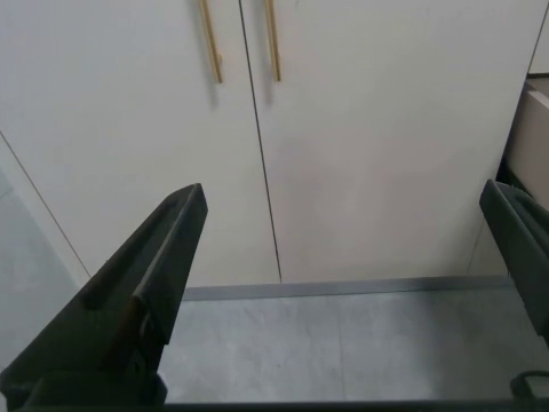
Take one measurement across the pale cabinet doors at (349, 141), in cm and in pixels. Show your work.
Real size ≈ 41.1 cm
Endpoints: (262, 141), (504, 141)
Apparent size = 504 - 262 = 242 px
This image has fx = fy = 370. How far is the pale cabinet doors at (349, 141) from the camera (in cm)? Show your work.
Depth = focal length · real size / apparent size = 370 · 41.1 / 242 = 62.8 cm
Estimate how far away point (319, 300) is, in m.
0.948
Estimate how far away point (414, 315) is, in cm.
89.9
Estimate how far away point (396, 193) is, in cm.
69.2
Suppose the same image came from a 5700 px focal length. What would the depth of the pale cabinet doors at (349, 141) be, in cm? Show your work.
Depth = focal length · real size / apparent size = 5700 · 41.1 / 242 = 968.1 cm
